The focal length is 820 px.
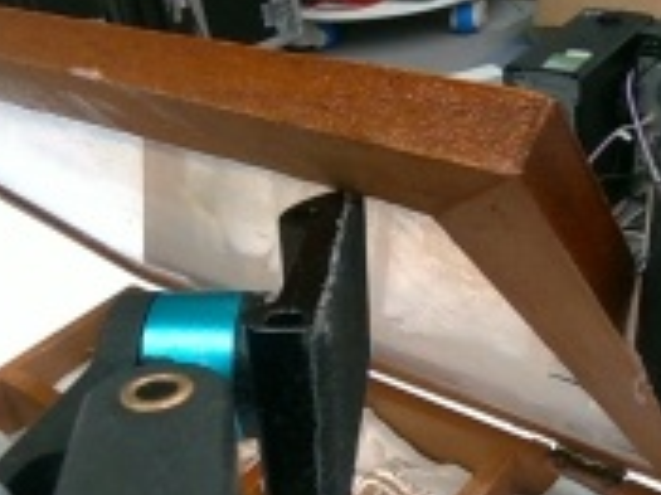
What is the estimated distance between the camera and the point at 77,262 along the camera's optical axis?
1.647 ft

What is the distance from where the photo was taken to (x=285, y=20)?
2.751m

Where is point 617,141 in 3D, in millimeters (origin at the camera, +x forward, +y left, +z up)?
(1592, -572, 212)

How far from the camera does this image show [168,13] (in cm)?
224.6

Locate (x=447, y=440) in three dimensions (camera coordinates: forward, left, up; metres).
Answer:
(0.265, -0.039, -0.064)

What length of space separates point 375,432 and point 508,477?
51 millimetres

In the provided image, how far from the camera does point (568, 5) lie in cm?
246.2

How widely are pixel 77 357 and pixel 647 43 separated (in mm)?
1535

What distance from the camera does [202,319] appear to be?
0.090 metres

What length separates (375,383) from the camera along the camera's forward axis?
28.3 cm

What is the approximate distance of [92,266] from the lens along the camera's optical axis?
0.494 meters

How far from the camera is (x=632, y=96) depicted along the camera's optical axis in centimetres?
160.0

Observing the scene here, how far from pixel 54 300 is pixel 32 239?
0.079 m

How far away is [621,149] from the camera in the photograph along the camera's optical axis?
63.54 inches

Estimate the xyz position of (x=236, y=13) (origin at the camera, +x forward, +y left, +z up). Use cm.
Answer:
(253.5, 26.8, 68.9)
